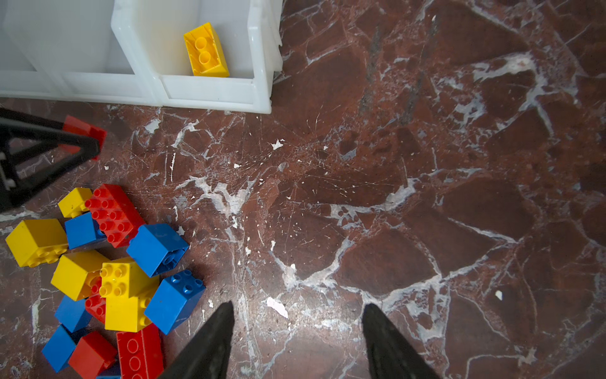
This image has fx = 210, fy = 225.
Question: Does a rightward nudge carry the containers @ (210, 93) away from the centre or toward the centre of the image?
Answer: Toward the centre.

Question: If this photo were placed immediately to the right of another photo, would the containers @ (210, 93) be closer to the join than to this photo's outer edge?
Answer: Yes.

